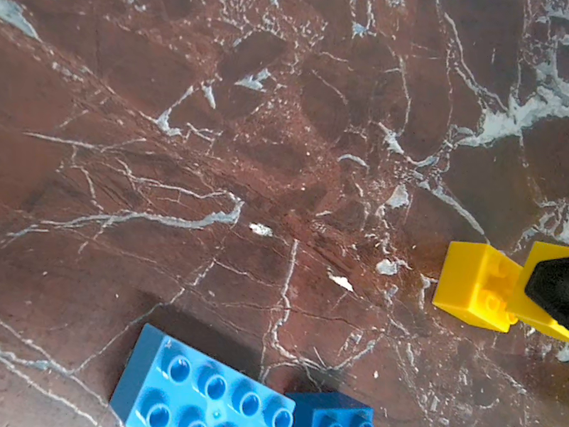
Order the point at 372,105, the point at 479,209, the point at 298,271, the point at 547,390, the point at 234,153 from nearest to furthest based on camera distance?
the point at 234,153 < the point at 298,271 < the point at 372,105 < the point at 479,209 < the point at 547,390

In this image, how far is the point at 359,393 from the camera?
0.787 feet

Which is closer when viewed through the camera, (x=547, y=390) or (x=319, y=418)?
(x=319, y=418)

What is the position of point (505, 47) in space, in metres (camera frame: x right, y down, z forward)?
(0.109, -0.082, 0.298)

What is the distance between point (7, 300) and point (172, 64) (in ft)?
0.332

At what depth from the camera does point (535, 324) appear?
10.05 inches

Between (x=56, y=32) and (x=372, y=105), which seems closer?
(x=56, y=32)

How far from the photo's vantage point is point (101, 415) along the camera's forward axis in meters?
0.162

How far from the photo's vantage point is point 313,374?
22.3cm

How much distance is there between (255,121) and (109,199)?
2.72 inches

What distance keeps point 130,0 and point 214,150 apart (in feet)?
0.200

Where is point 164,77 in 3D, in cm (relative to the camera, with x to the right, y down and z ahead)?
(-4.6, -4.8, 17.6)

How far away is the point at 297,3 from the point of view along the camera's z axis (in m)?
0.214

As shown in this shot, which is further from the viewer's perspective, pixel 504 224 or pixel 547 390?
pixel 547 390

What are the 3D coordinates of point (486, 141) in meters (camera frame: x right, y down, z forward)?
(0.099, -0.035, 0.291)

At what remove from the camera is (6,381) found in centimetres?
14.0

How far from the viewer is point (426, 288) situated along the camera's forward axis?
266 mm

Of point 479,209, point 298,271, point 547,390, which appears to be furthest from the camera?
point 547,390

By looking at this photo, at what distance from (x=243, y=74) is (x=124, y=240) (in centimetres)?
8.0

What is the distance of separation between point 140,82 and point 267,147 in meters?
0.060

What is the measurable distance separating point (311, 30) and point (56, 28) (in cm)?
11.1

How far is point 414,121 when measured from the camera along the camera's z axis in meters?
0.258

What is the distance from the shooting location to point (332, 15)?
226mm
